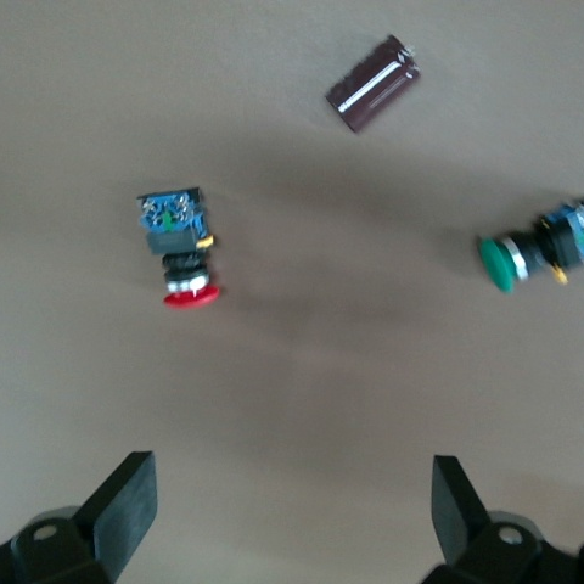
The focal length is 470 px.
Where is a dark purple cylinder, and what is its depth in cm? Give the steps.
Position in the image: (381, 78)
Endpoints: (339, 114), (410, 51)
Span in the image = sqrt((410 - 339)^2 + (114 - 51)^2) = 95 px
Real span: about 5.3 cm
Depth = focal length * real span / span in the image = 470 * 5.3 / 95 = 26.2 cm
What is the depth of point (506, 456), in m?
0.391
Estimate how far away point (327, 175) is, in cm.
31.3
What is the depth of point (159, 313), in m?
0.357
